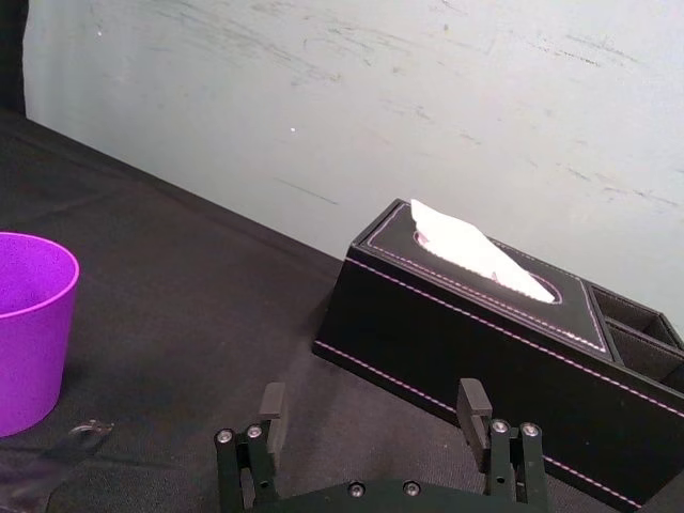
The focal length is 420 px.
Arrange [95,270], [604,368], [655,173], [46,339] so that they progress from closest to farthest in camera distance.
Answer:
1. [46,339]
2. [604,368]
3. [95,270]
4. [655,173]

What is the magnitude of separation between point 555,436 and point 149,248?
0.341 meters

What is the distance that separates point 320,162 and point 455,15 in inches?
11.16

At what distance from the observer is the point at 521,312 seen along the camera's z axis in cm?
26.1

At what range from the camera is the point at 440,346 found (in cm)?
27.4

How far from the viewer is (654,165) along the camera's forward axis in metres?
0.535

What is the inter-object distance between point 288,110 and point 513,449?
62.8cm

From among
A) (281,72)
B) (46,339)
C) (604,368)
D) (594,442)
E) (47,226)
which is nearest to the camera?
(46,339)

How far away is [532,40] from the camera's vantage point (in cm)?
52.8

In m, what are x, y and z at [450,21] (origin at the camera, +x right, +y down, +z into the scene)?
(0.138, -0.319, 0.551)

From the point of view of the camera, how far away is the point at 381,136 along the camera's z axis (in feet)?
2.092

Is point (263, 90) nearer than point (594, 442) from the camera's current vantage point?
No

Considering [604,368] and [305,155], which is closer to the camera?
[604,368]

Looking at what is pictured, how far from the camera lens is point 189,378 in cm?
25.9

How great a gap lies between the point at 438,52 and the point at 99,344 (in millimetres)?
536

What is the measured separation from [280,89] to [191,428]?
0.567 metres

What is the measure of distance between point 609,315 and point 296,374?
0.880ft

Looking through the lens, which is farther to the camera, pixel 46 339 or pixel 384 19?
pixel 384 19

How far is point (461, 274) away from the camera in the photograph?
0.283 m

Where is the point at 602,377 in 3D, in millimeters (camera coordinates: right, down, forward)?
(149, 67, 243)

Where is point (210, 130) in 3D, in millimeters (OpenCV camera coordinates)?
(-238, -232, 735)

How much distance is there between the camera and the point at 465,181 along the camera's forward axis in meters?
0.620

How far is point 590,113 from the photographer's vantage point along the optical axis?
1.761 ft
